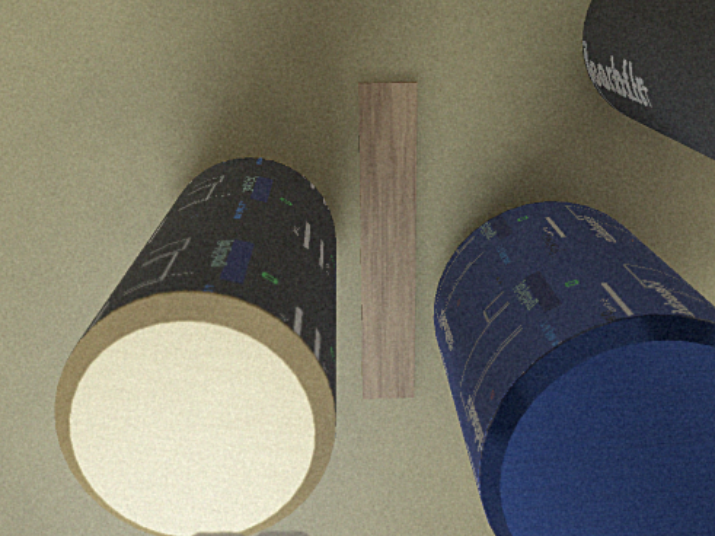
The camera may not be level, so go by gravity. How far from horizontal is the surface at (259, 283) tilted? 90°
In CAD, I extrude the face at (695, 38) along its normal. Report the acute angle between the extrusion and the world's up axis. 90°
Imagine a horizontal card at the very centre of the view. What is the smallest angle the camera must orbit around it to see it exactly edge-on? 72°
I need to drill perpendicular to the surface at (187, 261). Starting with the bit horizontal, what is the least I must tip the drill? 0°
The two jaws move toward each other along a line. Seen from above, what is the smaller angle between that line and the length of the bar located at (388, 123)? 90°
